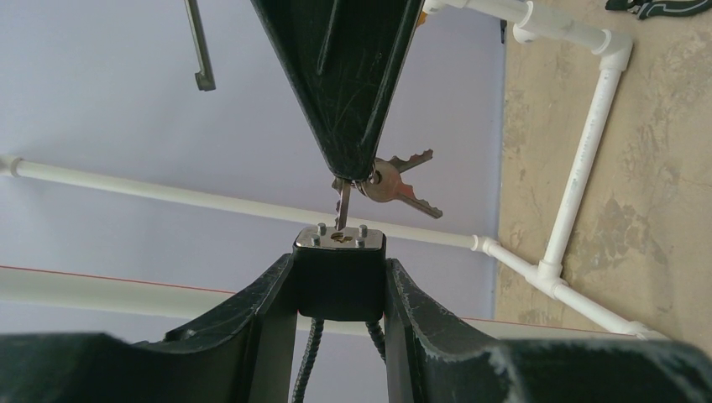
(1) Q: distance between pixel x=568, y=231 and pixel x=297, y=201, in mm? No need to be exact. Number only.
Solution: 465
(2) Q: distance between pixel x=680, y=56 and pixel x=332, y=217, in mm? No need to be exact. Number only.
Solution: 555
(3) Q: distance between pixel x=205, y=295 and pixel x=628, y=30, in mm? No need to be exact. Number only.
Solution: 649
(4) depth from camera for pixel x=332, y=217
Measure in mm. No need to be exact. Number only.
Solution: 689
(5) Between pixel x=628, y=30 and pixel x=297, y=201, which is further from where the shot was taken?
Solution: pixel x=297, y=201
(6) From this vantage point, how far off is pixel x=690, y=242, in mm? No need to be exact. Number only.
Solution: 400
